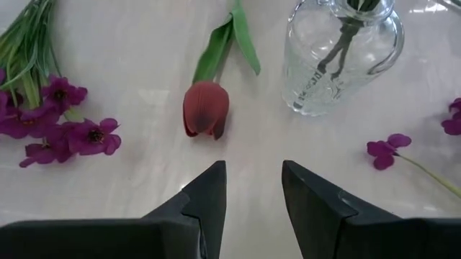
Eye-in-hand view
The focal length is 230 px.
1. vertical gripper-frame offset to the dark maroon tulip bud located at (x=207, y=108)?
up by 1.0 cm
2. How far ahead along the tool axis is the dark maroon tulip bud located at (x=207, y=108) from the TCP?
~8.3 cm
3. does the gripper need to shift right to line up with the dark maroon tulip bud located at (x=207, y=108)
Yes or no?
no
